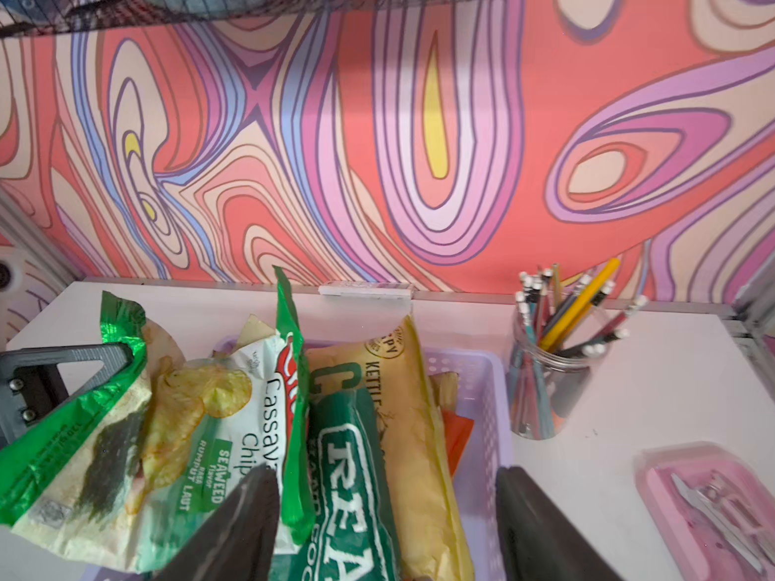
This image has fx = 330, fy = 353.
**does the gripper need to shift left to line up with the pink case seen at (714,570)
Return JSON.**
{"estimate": false}

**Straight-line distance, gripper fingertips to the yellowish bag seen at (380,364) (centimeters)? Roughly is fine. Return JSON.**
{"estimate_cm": 21}

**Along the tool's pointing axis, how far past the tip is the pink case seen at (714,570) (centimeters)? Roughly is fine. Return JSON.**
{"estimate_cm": 10}

